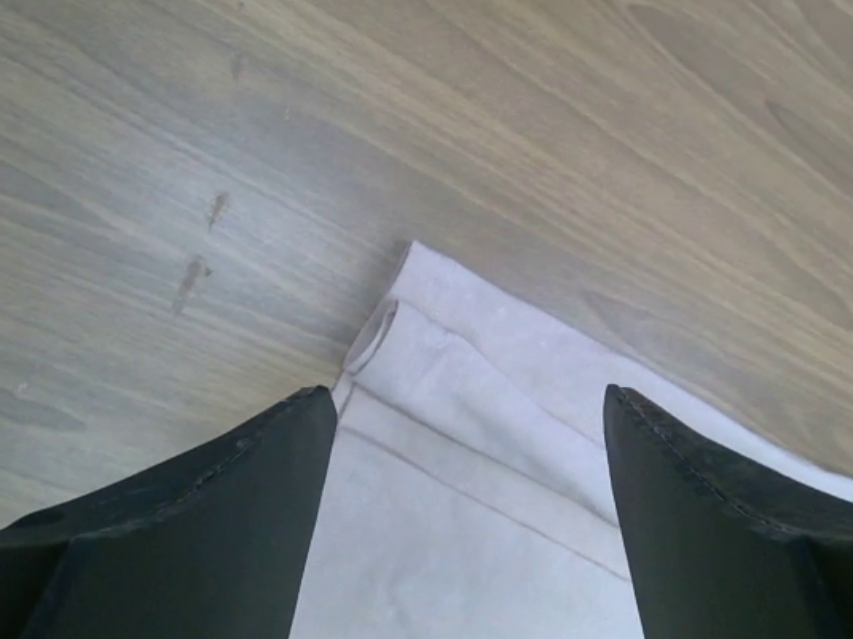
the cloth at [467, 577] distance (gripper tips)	0.16 m.
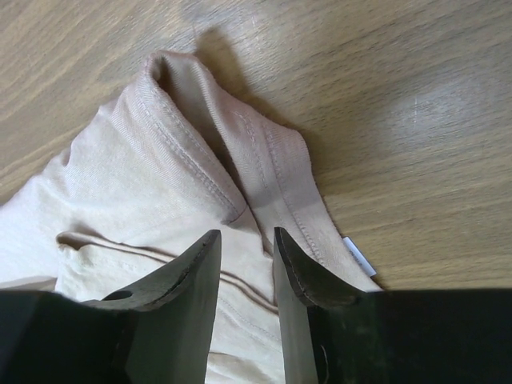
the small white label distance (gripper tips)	0.07 m.
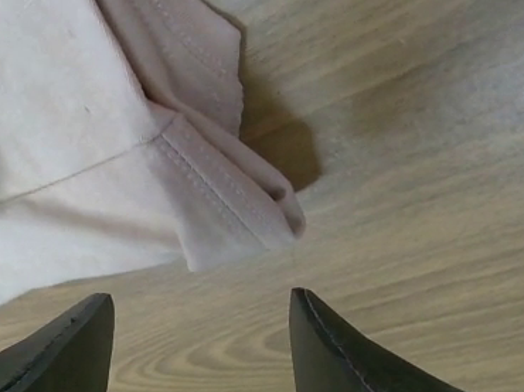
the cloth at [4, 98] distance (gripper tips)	0.10 m.
